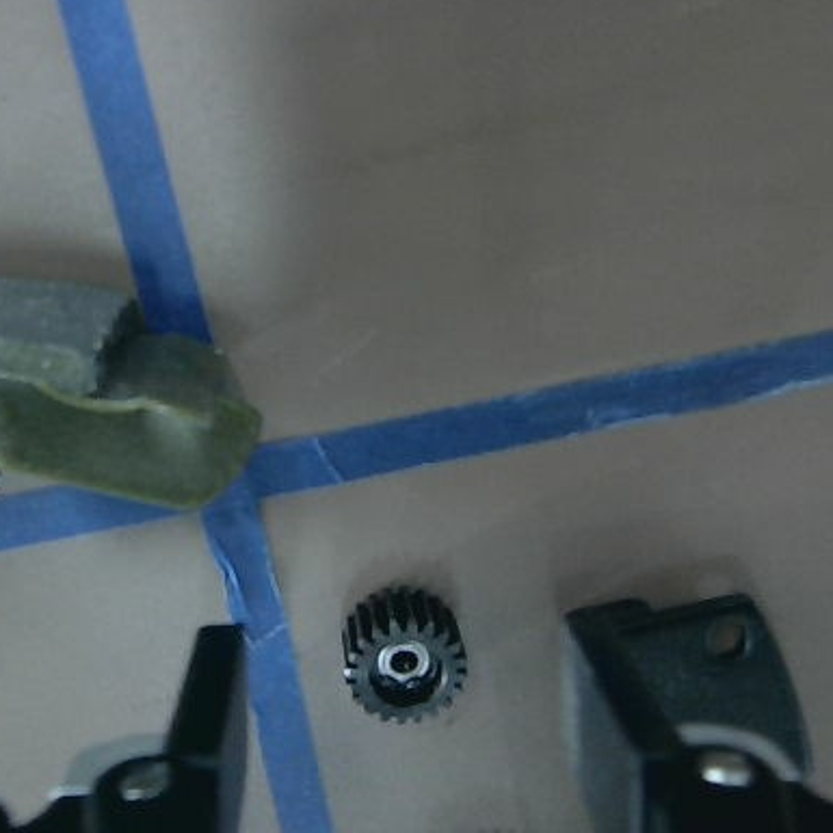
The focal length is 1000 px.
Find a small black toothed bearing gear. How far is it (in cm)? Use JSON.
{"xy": [401, 639], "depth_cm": 18.6}
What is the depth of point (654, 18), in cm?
16.3
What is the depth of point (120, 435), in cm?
15.2
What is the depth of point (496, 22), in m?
0.162
